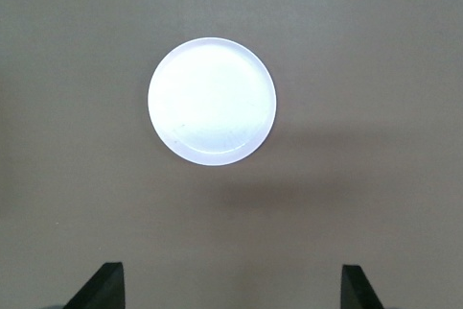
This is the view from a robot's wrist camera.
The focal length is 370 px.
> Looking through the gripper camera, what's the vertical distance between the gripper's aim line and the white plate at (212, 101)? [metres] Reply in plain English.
Go 0.070 m up.
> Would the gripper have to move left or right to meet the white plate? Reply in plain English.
It's left for the white plate.
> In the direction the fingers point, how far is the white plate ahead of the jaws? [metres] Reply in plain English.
Approximately 0.397 m.
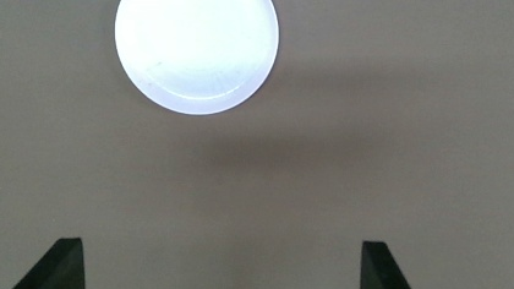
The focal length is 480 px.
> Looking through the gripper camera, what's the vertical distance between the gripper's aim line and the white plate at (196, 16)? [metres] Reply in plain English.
Go 0.088 m up.
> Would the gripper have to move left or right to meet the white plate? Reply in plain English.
It's left for the white plate.
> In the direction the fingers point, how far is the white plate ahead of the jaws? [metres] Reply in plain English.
Approximately 0.395 m.
